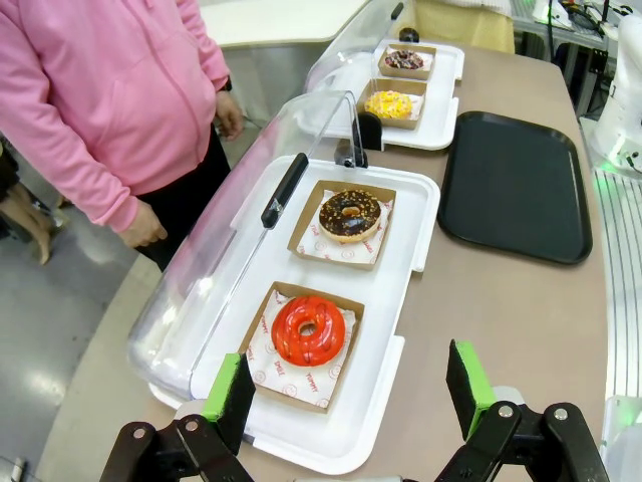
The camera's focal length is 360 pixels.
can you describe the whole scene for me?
a robot gripper with black and green fingers is over a tan table holding white trays with clear covers, and donuts sit on them in small cardboard boxes lined with paper. an empty black tray lies on the right side of the table. someone in a pink hoodie is standing on the left.
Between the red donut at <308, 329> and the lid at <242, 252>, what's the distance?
16.1 cm
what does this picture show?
a robot gripper reaching over a table with donuts in cardboard boxes on white trays, with a person in a pink hoodie standing nearby.
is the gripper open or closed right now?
it's open
